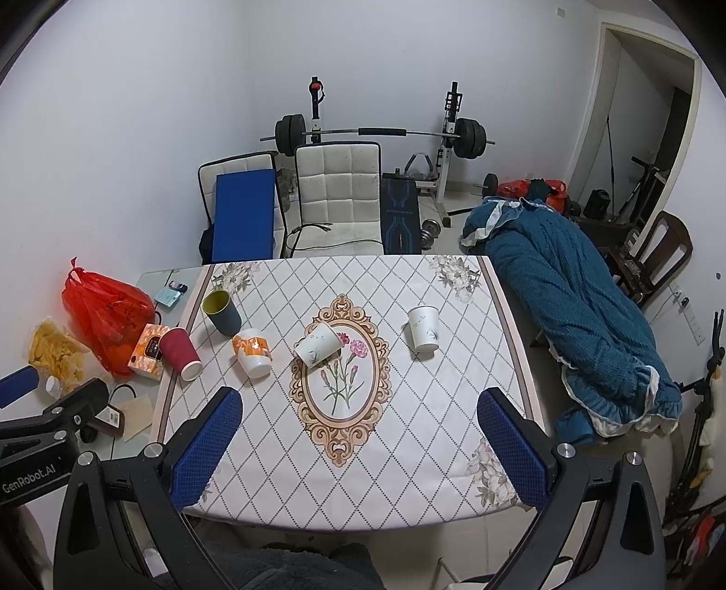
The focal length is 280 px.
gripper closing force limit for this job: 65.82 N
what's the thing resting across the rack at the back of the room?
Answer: it's a barbell with black weight plates.
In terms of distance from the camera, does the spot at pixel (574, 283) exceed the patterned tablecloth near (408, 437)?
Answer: yes
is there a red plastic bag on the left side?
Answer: yes, there is
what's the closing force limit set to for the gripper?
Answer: 65.82 N
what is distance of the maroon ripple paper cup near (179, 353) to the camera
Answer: 53.7 cm
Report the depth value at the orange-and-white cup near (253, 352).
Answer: 54.9 cm
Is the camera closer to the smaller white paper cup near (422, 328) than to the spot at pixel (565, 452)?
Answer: no
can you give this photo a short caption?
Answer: robot grippers over a table in a home room
